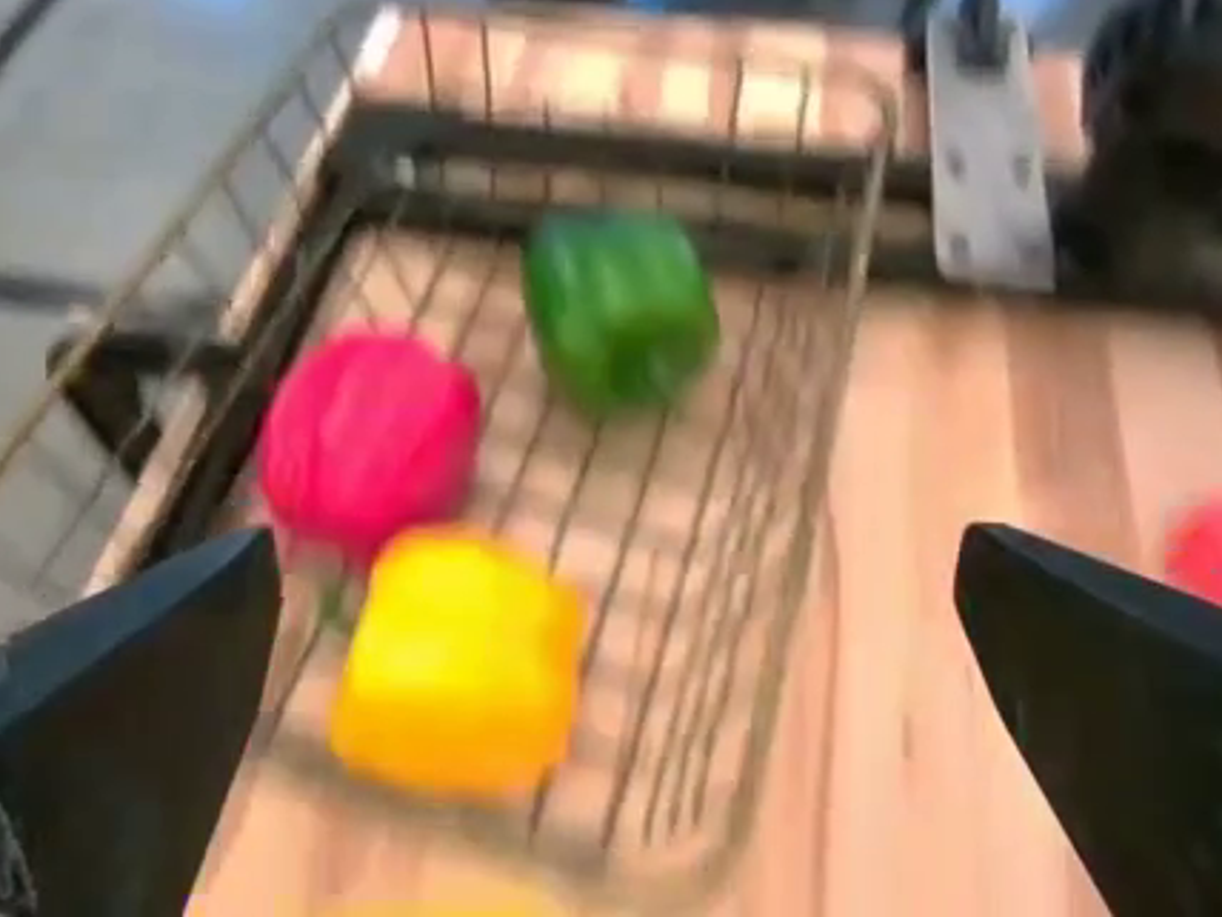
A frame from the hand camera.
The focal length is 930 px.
Is the x-value of the green pepper near (618,307) larger than that of the red pepper near (369,435) in the image?
=> yes
If this photo were flipped upside down, would the yellow pepper near (458,655) appear above the red pepper near (369,435)?
=> yes
After a quarter turn clockwise of the image, which of the yellow pepper near (458,655) or the red pepper near (369,435) lies closer to the right edge?
=> the red pepper
If a cursor that belongs on the green pepper near (618,307) sat on the red pepper near (369,435) instead, which way would it be off, left or right?
=> left
